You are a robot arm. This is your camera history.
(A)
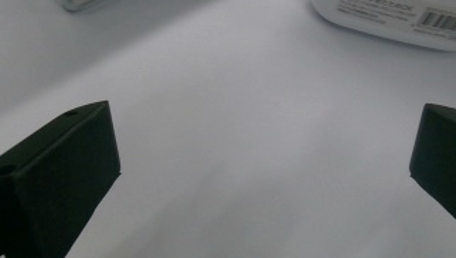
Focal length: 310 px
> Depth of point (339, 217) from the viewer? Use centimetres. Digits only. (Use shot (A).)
12.8
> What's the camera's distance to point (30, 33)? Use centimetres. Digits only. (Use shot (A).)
18.6
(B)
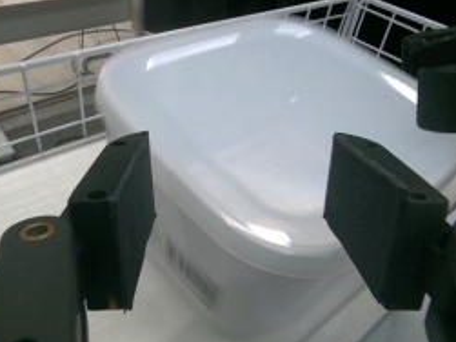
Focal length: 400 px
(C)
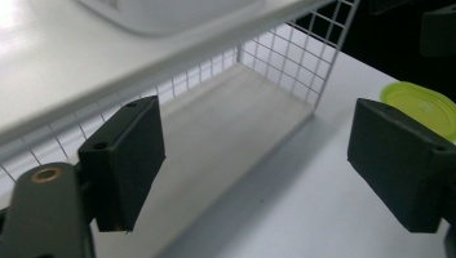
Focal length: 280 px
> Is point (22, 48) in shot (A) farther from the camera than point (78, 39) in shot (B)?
Nope.
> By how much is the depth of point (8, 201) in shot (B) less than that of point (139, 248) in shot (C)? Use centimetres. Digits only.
7.2
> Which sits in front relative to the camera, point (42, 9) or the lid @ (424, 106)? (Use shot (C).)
point (42, 9)
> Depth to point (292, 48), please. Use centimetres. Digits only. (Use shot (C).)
53.3
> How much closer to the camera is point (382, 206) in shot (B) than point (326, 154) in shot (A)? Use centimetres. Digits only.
5.6
